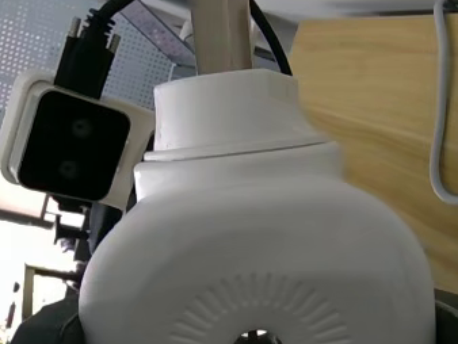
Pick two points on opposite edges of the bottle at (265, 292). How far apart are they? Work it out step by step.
Real size ≈ 5.5 cm
Endpoints: (81, 305), (431, 281)
Size in the image = √((431 − 81)² + (305 − 281)²) = 351 px
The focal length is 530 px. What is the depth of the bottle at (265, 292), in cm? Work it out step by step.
Distance from the camera = focal length × real size ÷ size in the image = 530 × 5.5 ÷ 351 = 8.3 cm
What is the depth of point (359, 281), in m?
0.080
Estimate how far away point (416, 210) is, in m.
0.416
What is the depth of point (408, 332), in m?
0.082
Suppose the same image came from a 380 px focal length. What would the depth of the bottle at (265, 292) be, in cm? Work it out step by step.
Distance from the camera = focal length × real size ÷ size in the image = 380 × 5.5 ÷ 351 = 6.0 cm
